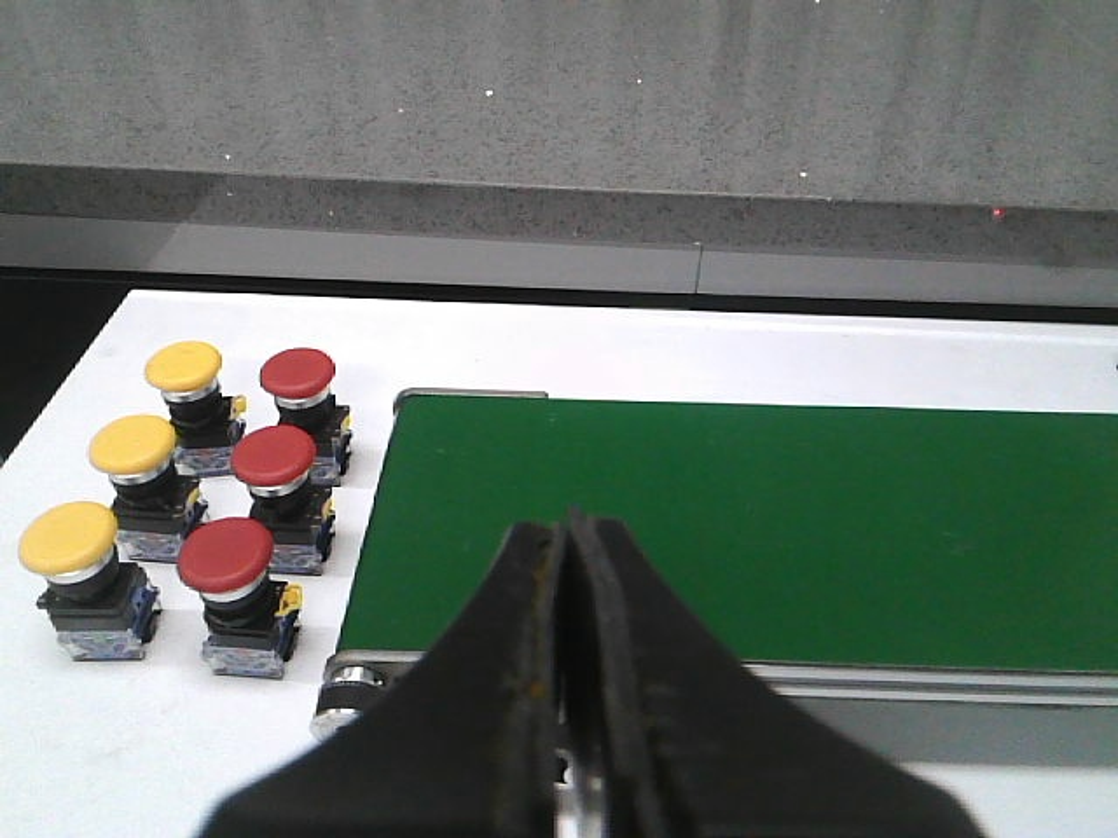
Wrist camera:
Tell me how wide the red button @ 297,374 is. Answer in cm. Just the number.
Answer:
3.7
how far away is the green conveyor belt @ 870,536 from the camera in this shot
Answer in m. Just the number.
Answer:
0.376
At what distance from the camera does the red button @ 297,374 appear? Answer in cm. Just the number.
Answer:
44.5
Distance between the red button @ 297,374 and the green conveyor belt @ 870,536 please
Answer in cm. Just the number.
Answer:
28.9
